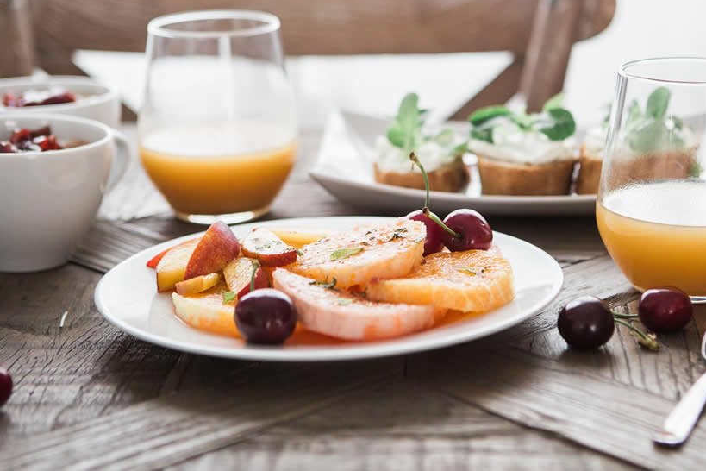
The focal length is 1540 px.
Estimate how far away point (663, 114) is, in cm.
75.0
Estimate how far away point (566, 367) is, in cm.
70.7
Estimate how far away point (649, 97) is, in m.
0.758
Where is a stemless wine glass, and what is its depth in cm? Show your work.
Location: (690, 176)
Edges: (690, 58), (691, 300)
Apparent span = √((691 - 690)² + (300 - 58)²) = 242 px
Actual span ≈ 12.1 cm
Depth = focal length · actual span / apparent span = 1540 · 12.1 / 242 = 77.0 cm
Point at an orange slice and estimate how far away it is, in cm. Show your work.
Location: (452, 283)
Edges: (365, 290), (512, 278)
Apparent span = √((512 - 365)² + (290 - 278)²) = 147 px
Actual span ≈ 6.9 cm
Depth = focal length · actual span / apparent span = 1540 · 6.9 / 147 = 72.3 cm
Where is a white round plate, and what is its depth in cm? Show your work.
Location: (169, 332)
Edges: (99, 311), (554, 295)
Apparent span = √((554 - 99)² + (311 - 295)²) = 455 px
Actual span ≈ 21.4 cm
Depth = focal length · actual span / apparent span = 1540 · 21.4 / 455 = 72.4 cm
